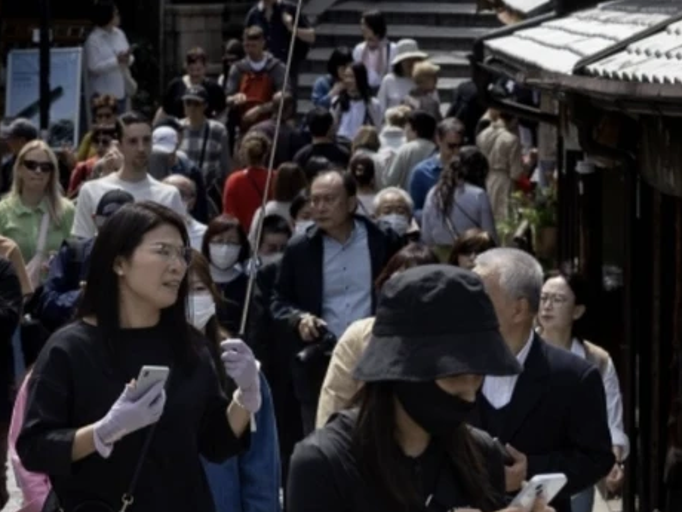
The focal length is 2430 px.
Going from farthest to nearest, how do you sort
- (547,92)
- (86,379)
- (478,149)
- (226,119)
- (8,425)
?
1. (226,119)
2. (478,149)
3. (547,92)
4. (8,425)
5. (86,379)

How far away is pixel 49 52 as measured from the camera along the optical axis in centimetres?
2672

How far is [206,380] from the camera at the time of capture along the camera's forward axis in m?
7.41

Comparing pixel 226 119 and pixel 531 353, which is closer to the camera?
pixel 531 353

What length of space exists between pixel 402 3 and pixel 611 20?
59.7ft

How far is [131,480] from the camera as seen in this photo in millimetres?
7120

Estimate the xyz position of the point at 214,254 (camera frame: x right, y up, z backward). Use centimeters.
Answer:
(-75, 1, -1432)

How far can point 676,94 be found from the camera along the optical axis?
10.6m

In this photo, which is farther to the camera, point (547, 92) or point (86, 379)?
point (547, 92)

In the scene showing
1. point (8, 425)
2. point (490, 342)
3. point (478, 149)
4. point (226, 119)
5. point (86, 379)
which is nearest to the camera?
point (490, 342)

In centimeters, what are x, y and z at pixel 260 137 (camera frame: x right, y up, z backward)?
(-61, 89, -1825)

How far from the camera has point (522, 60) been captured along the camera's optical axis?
14.9 meters

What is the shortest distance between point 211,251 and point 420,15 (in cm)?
1855

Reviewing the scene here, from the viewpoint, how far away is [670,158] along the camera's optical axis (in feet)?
40.6

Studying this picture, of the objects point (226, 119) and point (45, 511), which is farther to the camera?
point (226, 119)

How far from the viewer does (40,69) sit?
26.4 meters

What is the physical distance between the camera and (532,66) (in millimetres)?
14321

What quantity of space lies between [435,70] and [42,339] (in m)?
12.6

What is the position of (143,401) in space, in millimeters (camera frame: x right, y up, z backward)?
(-553, -406, -6813)

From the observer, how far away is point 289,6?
99.6ft

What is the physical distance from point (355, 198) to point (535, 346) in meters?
5.59

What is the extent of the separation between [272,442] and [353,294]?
5.14m

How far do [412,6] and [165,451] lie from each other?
85.1 feet
